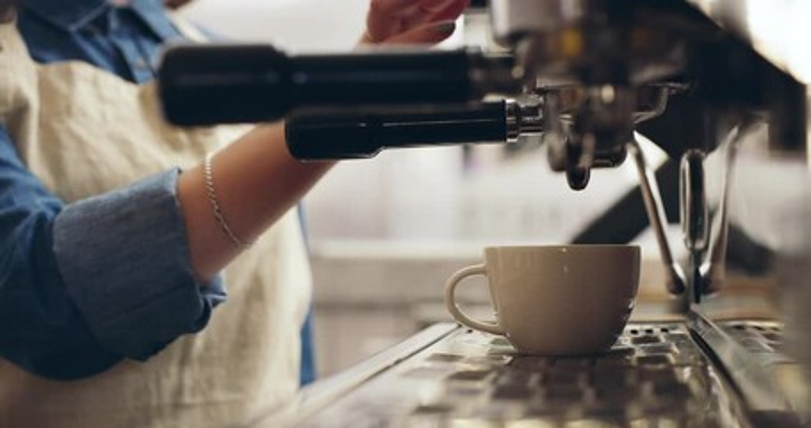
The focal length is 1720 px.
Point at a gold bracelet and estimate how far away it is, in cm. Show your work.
Position in the image: (220, 209)
Endpoints: (205, 156), (239, 248)
Apparent size = √((239 - 205)² + (248 - 156)²) = 98 px
Actual size ≈ 6.2 cm
Distance = focal length × actual size / apparent size = 1720 × 6.2 / 98 = 108.8 cm
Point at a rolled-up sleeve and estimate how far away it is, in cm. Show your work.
Position in the image: (132, 268)
Endpoints: (104, 195), (164, 345)
Apparent size = √((164 - 104)² + (345 - 195)²) = 162 px
Actual size ≈ 10.5 cm
Distance = focal length × actual size / apparent size = 1720 × 10.5 / 162 = 111.5 cm
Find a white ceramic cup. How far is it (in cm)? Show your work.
Position in the image: (555, 295)
Endpoints: (446, 298), (635, 293)
Apparent size = √((635 - 446)² + (298 - 293)²) = 189 px
Actual size ≈ 11.3 cm
Distance = focal length × actual size / apparent size = 1720 × 11.3 / 189 = 102.8 cm
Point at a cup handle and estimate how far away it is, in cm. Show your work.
Position in the image: (457, 309)
Endpoints: (455, 273), (482, 330)
Apparent size = √((482 - 455)² + (330 - 273)²) = 63 px
Actual size ≈ 4.0 cm
Distance = focal length × actual size / apparent size = 1720 × 4.0 / 63 = 109.2 cm
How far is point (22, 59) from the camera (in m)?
1.34
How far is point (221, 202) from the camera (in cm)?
108.5
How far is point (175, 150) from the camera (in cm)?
144.2
